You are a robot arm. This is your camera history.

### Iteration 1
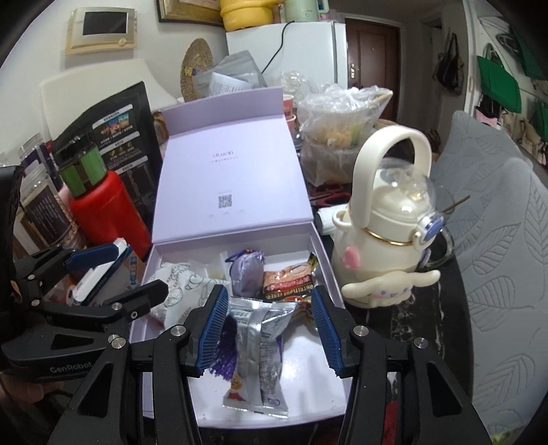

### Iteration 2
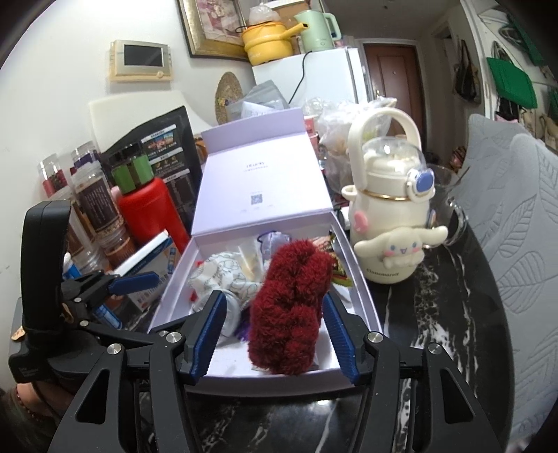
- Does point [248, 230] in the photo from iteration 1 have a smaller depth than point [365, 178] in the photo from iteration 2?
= no
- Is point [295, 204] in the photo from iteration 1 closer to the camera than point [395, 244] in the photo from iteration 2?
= no
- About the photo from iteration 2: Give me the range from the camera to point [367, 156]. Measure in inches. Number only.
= 7.1
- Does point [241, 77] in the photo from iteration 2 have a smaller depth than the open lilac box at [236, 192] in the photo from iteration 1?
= no
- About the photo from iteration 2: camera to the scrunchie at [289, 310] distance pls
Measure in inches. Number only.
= 5.4
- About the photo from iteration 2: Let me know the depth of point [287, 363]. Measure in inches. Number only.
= 4.9
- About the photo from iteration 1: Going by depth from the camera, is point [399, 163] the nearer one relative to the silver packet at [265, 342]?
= yes
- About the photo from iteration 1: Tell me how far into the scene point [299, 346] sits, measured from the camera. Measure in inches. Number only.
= 8.2
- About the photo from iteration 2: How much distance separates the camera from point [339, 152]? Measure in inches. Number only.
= 15.9
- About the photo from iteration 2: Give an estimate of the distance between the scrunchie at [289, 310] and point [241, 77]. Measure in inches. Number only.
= 44.7
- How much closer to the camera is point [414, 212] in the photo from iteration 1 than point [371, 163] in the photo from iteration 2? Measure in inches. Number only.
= 1.7
